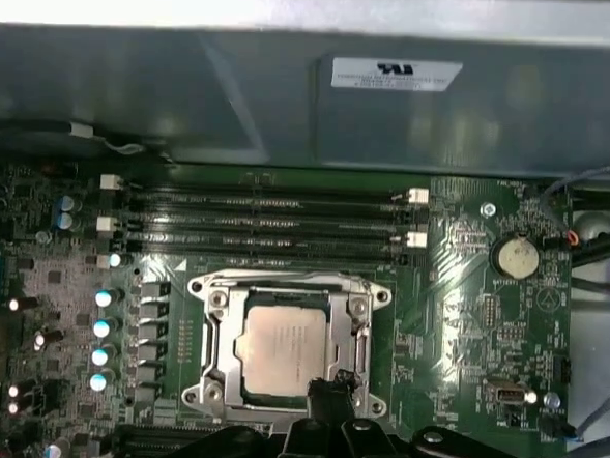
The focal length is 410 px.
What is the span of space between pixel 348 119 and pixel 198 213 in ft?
0.34

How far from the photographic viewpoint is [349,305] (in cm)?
20.2

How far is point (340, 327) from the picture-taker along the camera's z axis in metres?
0.20

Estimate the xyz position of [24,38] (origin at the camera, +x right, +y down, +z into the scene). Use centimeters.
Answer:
(-5.2, -3.5, 7.5)

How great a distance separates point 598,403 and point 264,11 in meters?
0.26

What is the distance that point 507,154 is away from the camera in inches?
6.77

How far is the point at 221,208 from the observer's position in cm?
21.0

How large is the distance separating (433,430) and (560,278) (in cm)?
14.2

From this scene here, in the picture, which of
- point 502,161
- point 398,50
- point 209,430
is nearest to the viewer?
point 398,50

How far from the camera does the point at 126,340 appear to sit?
20.8cm

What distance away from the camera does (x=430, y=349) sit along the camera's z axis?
20.7 cm

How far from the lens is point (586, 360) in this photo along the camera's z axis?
21.9 cm

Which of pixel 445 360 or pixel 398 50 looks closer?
pixel 398 50

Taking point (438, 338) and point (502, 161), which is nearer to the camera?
point (502, 161)

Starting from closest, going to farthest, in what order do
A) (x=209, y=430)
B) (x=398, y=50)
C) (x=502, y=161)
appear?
1. (x=398, y=50)
2. (x=502, y=161)
3. (x=209, y=430)

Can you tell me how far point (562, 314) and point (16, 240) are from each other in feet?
0.94

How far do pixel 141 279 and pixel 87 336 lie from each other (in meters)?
0.04

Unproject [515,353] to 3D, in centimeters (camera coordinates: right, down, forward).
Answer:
(10.7, 6.3, 20.6)

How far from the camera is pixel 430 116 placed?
131mm

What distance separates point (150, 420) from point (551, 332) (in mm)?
209

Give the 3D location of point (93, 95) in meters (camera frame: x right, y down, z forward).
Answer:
(-0.067, -0.042, 0.130)

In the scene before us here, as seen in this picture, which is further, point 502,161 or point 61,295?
point 61,295

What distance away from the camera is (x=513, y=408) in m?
0.20
